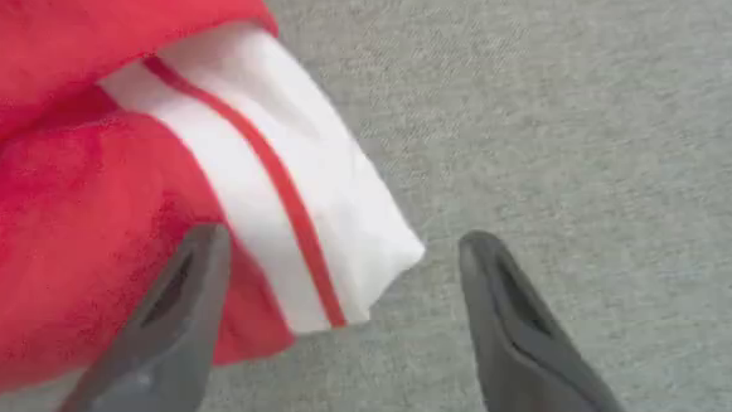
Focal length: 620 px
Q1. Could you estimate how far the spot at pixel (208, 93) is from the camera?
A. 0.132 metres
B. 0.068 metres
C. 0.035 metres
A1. A. 0.132 metres

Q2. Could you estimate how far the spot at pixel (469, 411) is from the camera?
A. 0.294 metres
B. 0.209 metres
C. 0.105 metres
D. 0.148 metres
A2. D. 0.148 metres

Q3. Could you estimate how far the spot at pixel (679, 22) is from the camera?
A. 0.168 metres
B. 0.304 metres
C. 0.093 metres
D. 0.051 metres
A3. A. 0.168 metres

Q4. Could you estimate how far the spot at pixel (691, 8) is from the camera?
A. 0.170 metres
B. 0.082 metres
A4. A. 0.170 metres

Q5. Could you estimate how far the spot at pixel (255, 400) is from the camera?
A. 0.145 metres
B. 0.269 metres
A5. A. 0.145 metres

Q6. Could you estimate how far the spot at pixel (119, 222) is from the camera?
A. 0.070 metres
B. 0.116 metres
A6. B. 0.116 metres

